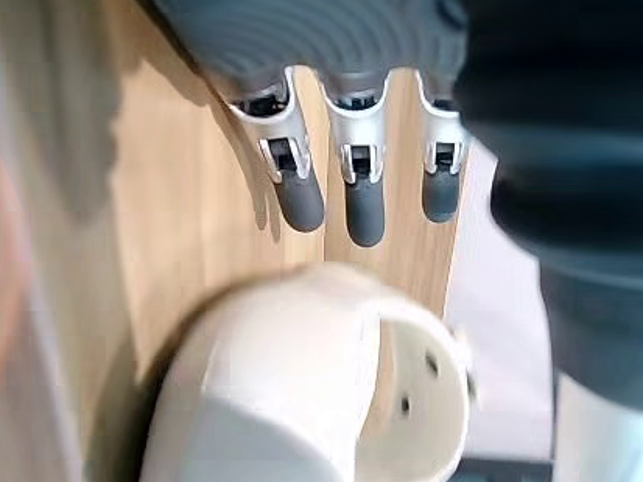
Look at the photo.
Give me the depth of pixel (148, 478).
About 68 millimetres.
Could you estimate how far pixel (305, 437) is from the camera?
About 69 millimetres.
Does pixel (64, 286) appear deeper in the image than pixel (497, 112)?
Yes.
